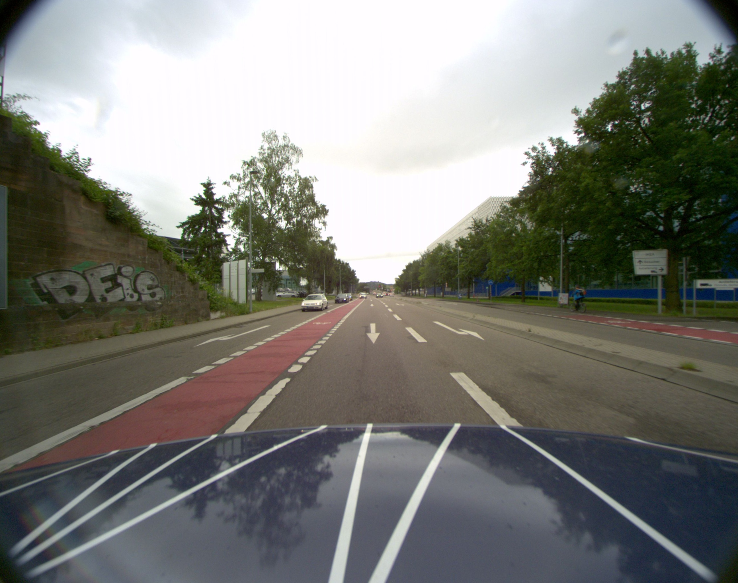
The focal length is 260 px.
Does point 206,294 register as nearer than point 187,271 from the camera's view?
No

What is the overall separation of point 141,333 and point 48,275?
338cm

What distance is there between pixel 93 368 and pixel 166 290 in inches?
224

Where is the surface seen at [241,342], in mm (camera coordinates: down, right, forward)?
(1673, -4478, 9021)

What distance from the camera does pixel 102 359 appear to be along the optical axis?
6557 mm

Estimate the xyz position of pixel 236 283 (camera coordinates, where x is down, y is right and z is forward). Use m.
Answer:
(-0.89, -10.66, 20.68)

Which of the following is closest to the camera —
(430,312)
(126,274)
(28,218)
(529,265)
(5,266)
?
(5,266)

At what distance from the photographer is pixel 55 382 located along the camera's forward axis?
5229 millimetres

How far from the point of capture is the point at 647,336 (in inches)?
398

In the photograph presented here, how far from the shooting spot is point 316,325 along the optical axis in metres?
13.1

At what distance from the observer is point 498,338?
893 cm

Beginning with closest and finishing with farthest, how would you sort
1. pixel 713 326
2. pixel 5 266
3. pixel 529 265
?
pixel 5 266
pixel 713 326
pixel 529 265

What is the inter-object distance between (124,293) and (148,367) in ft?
16.1

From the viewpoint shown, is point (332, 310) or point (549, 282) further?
point (549, 282)

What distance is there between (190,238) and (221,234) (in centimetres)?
298

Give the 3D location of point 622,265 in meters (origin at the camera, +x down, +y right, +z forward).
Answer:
(-2.54, 21.83, 22.48)

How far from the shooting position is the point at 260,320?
15.4m

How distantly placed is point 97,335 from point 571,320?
860 inches

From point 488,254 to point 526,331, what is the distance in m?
34.3

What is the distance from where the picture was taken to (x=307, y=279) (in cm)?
5412

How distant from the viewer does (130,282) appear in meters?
9.41

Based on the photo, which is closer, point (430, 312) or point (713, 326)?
point (713, 326)

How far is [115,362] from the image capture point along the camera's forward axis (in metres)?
6.64
